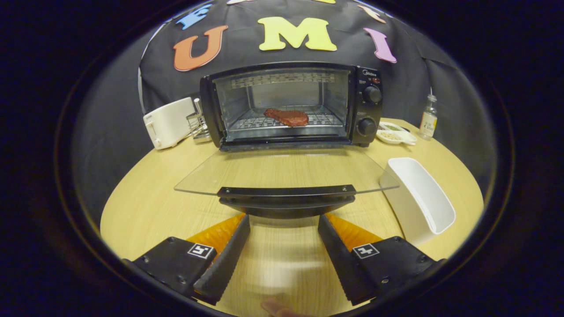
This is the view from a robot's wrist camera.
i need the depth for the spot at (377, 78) 17.7 centimetres
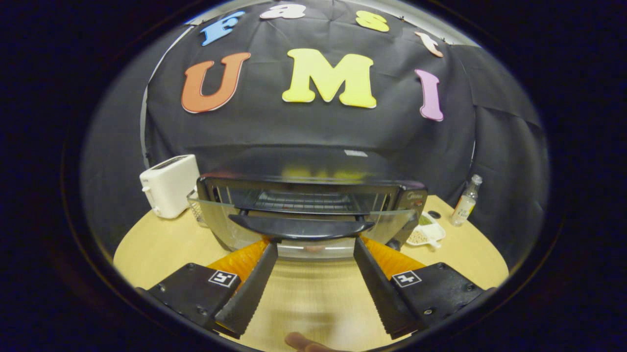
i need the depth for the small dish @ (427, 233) 32.6 centimetres
